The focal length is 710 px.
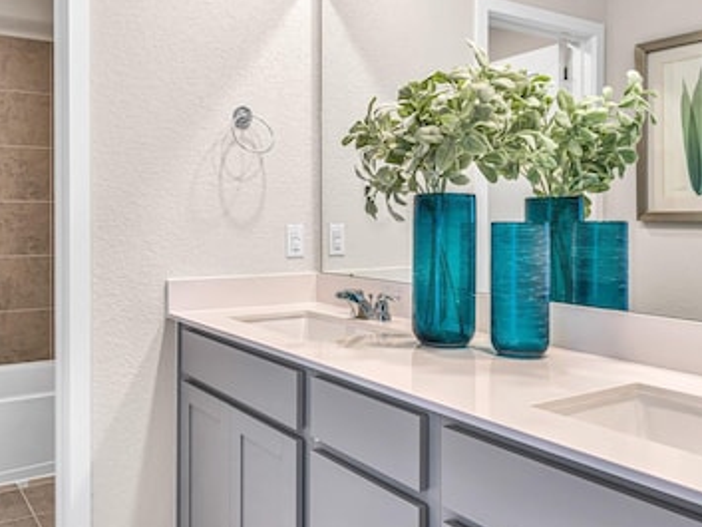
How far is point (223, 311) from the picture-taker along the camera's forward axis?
2.20 metres

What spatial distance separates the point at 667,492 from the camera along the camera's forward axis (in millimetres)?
815

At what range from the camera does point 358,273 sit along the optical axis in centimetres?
235

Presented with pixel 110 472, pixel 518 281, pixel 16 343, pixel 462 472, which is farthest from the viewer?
pixel 16 343

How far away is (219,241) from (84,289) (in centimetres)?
46

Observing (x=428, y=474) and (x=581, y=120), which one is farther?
(x=581, y=120)

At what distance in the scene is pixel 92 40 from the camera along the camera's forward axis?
1.99 metres

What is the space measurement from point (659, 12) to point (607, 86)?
6.2 inches

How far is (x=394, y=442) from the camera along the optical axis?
1.24 meters

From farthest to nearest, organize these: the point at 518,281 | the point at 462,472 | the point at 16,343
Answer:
the point at 16,343
the point at 518,281
the point at 462,472

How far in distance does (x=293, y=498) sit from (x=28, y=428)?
2033 millimetres

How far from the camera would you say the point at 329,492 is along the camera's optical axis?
4.65 ft

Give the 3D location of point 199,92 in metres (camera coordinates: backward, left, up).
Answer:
(-2.19, 0.47, 0.52)

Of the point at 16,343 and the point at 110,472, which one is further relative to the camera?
the point at 16,343

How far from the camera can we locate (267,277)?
2335 mm

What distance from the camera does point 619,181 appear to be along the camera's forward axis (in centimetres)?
155

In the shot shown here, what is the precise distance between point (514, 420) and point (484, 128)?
0.71 meters

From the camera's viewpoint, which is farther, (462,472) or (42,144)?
(42,144)

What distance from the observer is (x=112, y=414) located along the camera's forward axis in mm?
2025

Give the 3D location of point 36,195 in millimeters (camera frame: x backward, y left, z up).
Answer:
(-3596, 1630, 349)

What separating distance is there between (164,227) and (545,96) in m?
1.13

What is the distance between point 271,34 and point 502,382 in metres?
1.52

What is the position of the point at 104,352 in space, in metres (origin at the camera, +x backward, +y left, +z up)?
(-2.01, 0.72, -0.26)
